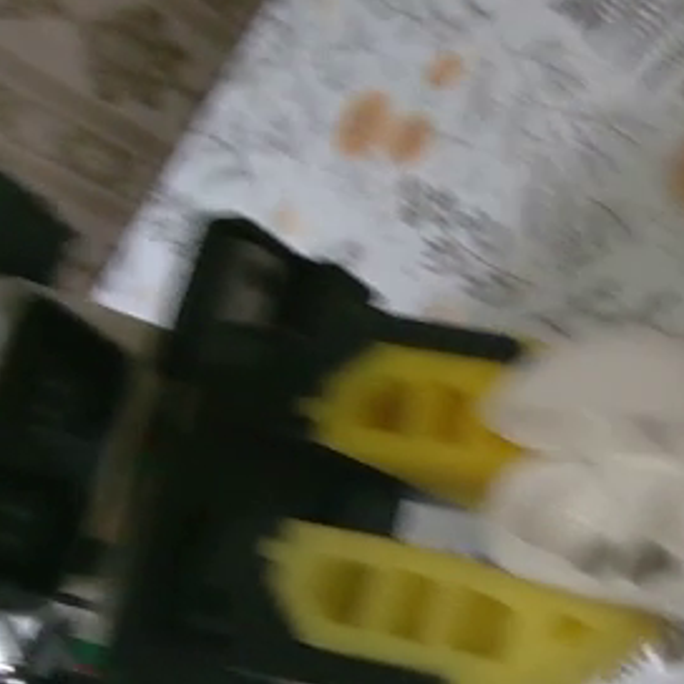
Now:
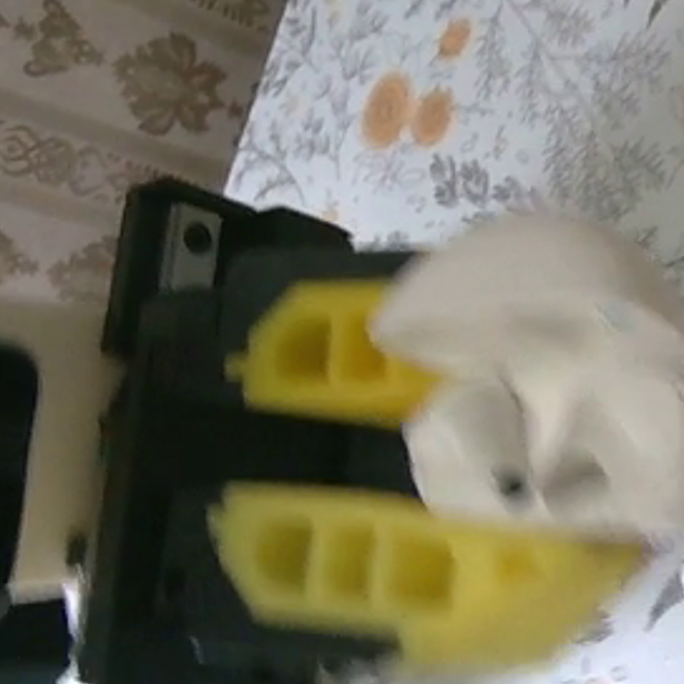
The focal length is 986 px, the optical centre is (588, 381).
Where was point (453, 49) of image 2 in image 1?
[441, 79]
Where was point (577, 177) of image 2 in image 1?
[549, 221]
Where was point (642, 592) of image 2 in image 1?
hidden
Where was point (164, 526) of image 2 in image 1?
moved
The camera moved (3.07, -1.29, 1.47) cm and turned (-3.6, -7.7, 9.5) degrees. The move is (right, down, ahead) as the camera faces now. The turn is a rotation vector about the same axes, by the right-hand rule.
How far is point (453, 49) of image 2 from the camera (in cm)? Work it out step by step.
Match in image 1: (441, 79)
Lens distortion: small
Corrected for the turn = (441, 79) rotated by (3.6, 7.7, -9.5) degrees = (519, 33)
Disparity in x = 519 - 453 = 66 px
Pixels from centre = 519 - 588 = -69 px
Depth = (focal length * move right - pixels from centre * move ahead) / disparity = (986 * 3.07 - (-69) * 1.47) / 66 = (3027.02 - (-101.43)) / 66 = 3128.45 / 66 = 47.4 cm
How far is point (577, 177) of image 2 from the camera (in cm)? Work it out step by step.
Match in image 1: (549, 221)
Lens distortion: small
Corrected for the turn = (549, 221) rotated by (3.6, 7.7, -9.5) degrees = (650, 154)
Disparity in x = 650 - 577 = 73 px
Pixels from centre = 650 - 588 = 62 px
Depth = (focal length * move right - pixels from centre * move ahead) / disparity = (986 * 3.07 - 62 * 1.47) / 73 = (3027.02 - 91.14) / 73 = 2935.88 / 73 = 40.2 cm
